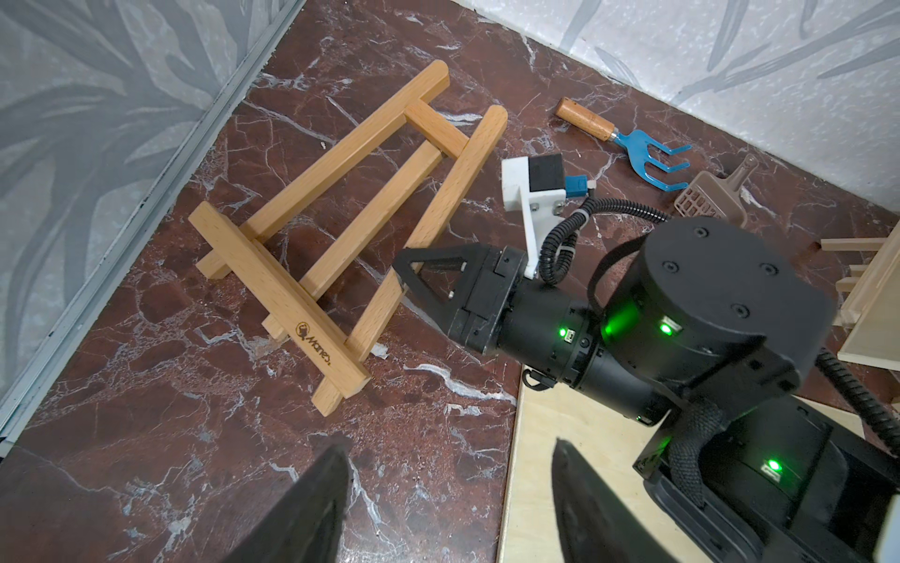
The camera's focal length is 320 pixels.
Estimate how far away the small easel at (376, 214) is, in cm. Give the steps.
Real size ≈ 24.5 cm
Opposite edges: (266, 308), (502, 108)
Size in the image = sqrt((502 - 266)^2 + (308 - 108)^2) = 309 px
Depth = focal length * real size / size in the image = 320 * 24.5 / 309 = 25.4 cm
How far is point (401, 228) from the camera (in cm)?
34.1
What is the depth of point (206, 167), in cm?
31.4
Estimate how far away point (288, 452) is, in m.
0.265
